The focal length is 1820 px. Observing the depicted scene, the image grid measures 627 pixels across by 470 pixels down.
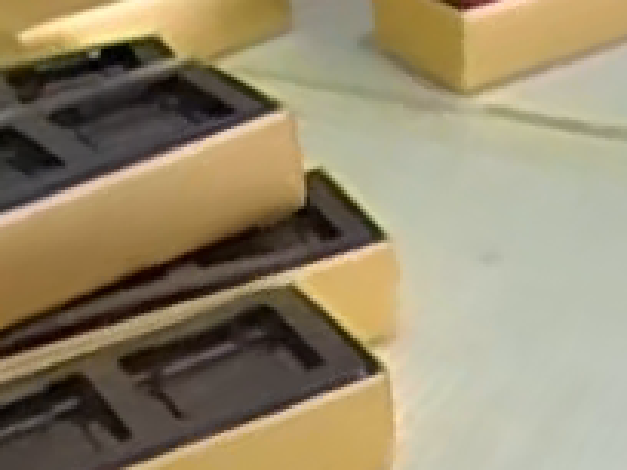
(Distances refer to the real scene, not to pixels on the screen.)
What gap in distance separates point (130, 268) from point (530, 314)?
0.12m

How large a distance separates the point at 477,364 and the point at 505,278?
5.0cm

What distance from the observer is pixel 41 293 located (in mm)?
475

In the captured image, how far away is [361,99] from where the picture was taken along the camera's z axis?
2.176ft

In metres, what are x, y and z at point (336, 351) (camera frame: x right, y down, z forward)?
(0.006, 0.029, 0.463)

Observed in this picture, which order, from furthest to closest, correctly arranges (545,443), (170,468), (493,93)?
(493,93)
(545,443)
(170,468)

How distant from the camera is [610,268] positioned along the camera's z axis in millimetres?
544

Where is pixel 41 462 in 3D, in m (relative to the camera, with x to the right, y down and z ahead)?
(-0.063, 0.054, 0.441)

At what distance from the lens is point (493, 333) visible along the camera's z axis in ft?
1.70

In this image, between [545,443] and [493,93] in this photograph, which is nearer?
[545,443]

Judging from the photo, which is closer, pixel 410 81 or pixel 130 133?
pixel 130 133

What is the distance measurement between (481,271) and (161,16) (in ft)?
0.54

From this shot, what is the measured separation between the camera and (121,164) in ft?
1.60

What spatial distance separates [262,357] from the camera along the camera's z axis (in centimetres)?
46.6

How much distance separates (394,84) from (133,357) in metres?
0.23

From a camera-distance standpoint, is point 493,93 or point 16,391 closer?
point 16,391

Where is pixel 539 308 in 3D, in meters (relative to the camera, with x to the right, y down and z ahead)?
(0.065, 0.021, 0.527)

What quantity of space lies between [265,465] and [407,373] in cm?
7.7

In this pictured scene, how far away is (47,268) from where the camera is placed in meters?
0.47

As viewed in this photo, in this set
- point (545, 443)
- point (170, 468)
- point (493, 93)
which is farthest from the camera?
point (493, 93)

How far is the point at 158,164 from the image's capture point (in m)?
0.48

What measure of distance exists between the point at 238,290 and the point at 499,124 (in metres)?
0.18

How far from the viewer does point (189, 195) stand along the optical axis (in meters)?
0.49
